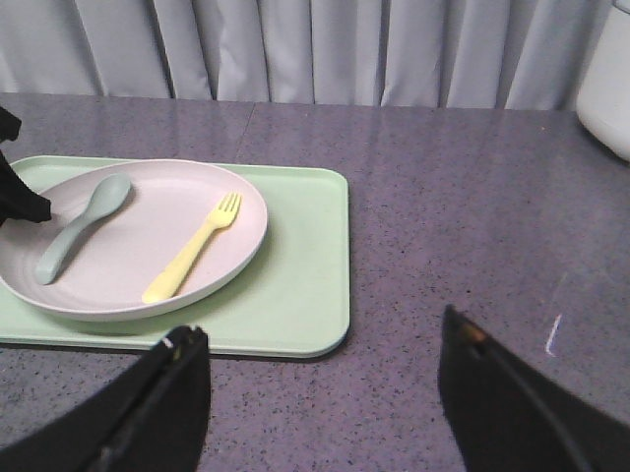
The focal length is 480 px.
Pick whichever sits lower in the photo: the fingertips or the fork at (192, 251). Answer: The fingertips
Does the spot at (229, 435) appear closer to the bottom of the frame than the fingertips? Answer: Yep
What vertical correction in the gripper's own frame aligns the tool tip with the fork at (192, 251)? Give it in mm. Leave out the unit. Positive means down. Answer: 98
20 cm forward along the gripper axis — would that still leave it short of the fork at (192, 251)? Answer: Yep
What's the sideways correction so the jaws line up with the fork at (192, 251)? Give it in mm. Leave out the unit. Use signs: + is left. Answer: 109
